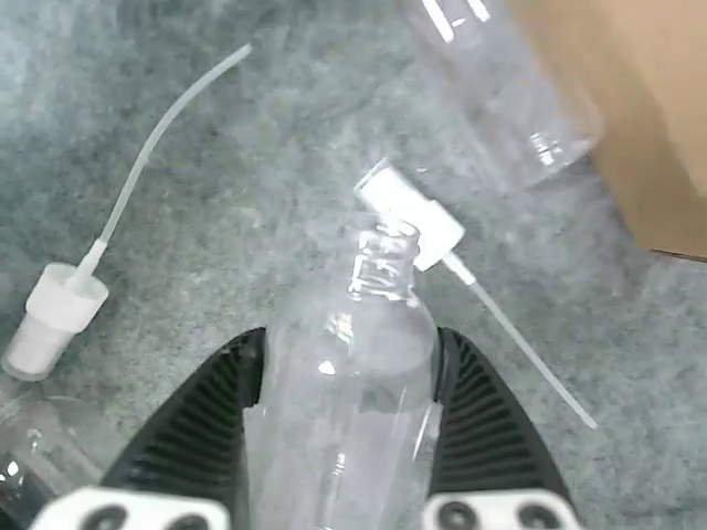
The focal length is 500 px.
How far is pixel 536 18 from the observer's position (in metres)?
0.17

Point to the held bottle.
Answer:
(345, 398)

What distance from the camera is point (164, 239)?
197mm

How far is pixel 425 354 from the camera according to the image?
126 millimetres

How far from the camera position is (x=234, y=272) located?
0.20 m

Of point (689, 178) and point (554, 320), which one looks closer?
point (689, 178)

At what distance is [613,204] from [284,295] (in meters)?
0.14

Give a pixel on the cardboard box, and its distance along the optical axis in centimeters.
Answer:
(630, 123), 16.1 centimeters

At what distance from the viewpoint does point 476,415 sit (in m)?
0.10

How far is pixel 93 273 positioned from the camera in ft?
0.65

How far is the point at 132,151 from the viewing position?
0.19 meters

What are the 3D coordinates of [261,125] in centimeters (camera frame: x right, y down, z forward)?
(-3.9, -5.4, 19.1)

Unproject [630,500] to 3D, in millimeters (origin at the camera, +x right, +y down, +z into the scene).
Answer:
(121, 106, 226)

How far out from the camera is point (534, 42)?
0.18 metres

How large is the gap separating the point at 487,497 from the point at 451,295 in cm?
12.9

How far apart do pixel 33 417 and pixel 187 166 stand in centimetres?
12.2

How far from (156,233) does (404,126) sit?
0.348 feet

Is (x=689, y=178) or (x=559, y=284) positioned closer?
(x=689, y=178)
